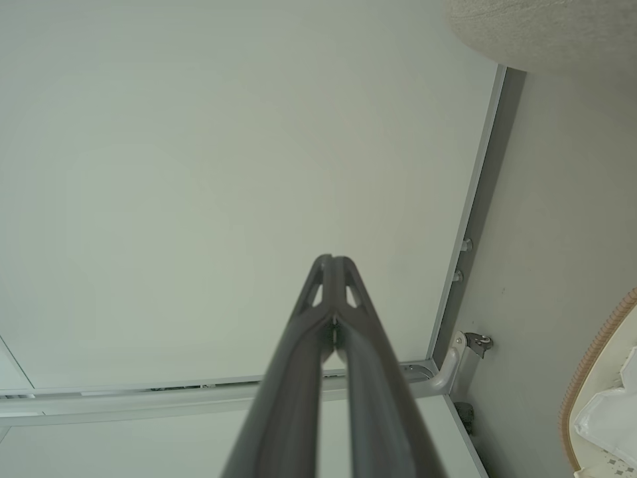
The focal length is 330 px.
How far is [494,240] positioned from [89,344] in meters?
1.007

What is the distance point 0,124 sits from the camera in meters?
0.554

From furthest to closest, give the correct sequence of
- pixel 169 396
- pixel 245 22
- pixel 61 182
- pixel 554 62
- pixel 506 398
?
pixel 169 396, pixel 506 398, pixel 61 182, pixel 245 22, pixel 554 62

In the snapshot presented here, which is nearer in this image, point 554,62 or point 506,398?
point 554,62

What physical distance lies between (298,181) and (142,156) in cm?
29.8

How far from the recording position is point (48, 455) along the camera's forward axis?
0.722 m

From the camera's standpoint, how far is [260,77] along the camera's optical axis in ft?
1.884

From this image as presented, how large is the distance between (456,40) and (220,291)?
699 millimetres

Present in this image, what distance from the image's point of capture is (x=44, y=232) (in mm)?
652

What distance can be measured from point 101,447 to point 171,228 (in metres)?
0.554

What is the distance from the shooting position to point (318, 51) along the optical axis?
56.4 centimetres

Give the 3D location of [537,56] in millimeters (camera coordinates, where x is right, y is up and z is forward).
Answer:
(182, 153, 263)

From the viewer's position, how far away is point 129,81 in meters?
0.553

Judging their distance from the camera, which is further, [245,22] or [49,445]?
[49,445]

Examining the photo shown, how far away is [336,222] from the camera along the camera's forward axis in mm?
717

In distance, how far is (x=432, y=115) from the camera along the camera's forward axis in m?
0.627

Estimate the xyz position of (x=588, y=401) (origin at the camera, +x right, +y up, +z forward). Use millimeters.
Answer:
(324, -195, 376)
